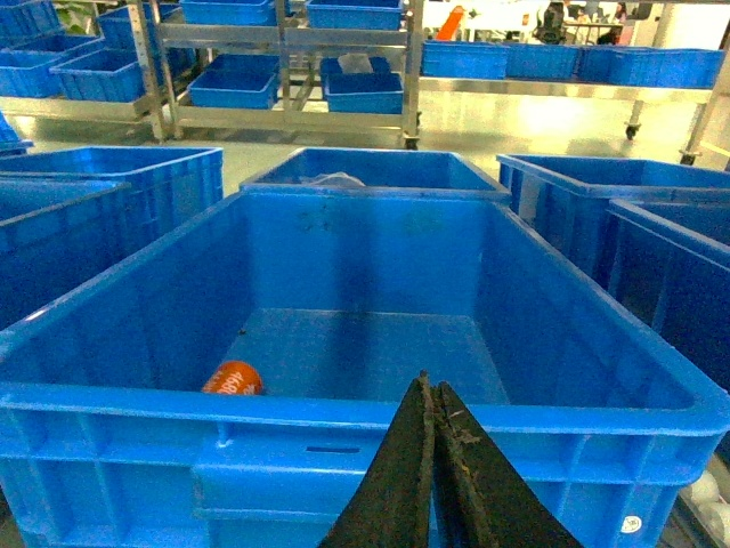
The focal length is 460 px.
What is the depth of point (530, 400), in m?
0.376
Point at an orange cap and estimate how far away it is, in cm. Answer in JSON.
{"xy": [234, 378], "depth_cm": 41.4}
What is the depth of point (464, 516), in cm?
6.8
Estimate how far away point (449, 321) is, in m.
0.590
